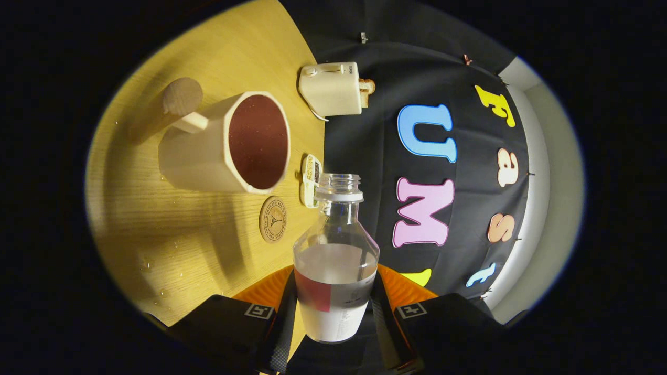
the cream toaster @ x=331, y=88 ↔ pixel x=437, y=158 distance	23.1 in
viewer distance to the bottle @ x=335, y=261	3.7 in
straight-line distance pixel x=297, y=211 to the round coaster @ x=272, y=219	4.2 in
